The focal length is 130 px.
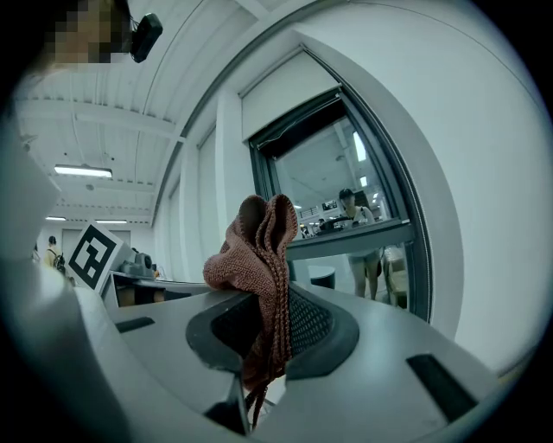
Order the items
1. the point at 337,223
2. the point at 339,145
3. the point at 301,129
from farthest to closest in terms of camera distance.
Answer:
the point at 339,145
the point at 301,129
the point at 337,223

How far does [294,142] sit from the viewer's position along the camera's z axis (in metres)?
0.939

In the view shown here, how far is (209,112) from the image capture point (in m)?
1.095

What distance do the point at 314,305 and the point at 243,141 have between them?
102.3cm

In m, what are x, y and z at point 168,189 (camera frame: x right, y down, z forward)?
(-2.253, -0.595, 2.213)

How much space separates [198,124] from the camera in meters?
1.197

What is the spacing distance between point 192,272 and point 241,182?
3.361ft

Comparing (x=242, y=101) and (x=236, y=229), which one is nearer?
(x=236, y=229)

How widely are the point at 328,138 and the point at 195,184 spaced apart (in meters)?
2.456

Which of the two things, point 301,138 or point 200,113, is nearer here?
point 301,138

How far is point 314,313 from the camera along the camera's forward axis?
0.211 feet

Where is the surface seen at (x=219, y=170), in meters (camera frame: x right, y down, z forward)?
(-0.328, -0.268, 0.672)

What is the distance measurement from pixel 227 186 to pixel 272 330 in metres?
0.675

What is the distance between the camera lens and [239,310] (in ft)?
0.223

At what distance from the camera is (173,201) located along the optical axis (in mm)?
2207

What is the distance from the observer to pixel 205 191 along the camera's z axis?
1.230m

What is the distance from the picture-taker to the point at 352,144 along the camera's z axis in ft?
7.521

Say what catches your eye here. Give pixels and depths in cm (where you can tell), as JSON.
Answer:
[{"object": "window", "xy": [346, 208]}, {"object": "cloth", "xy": [261, 259], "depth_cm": 9.5}]
